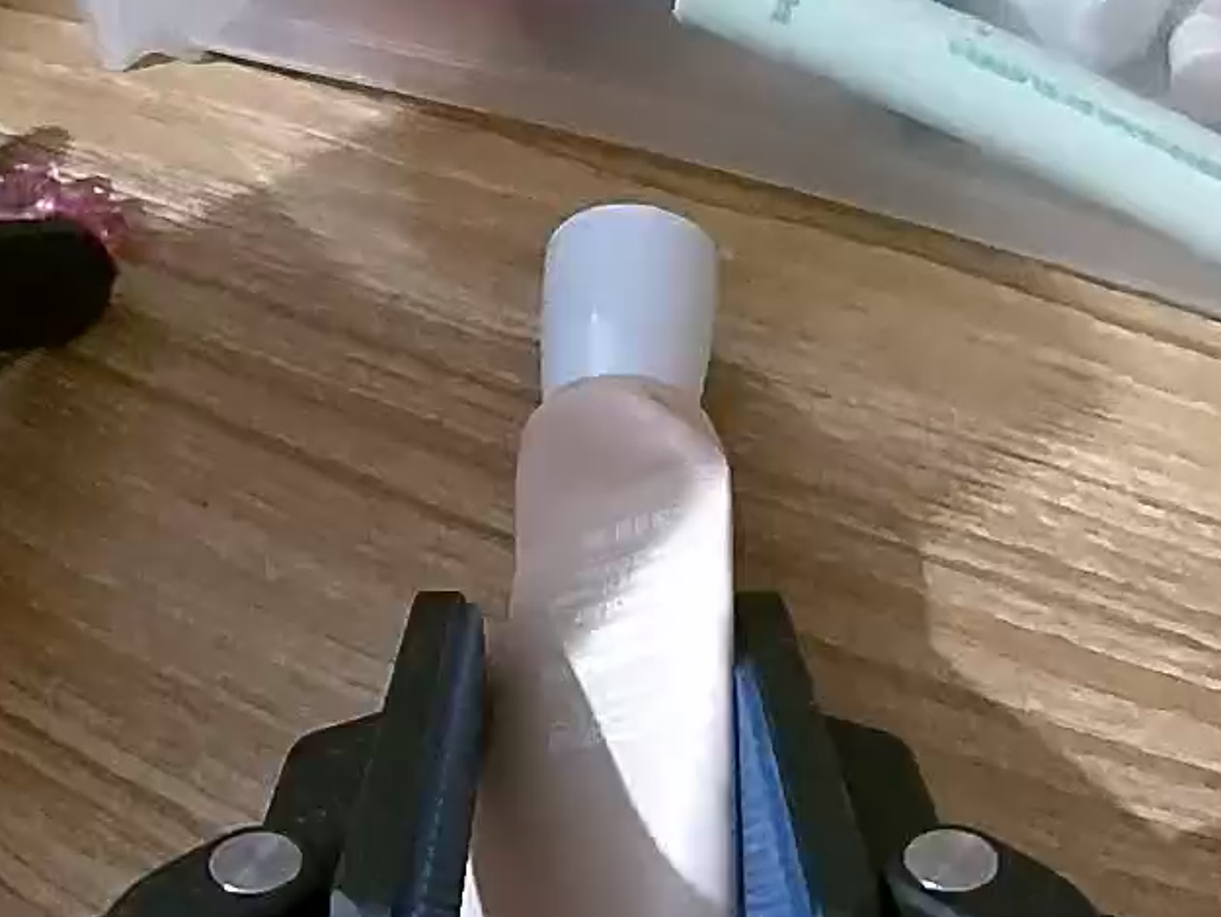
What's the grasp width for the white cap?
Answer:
1.9 centimeters
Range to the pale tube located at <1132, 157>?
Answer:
14.0 centimeters
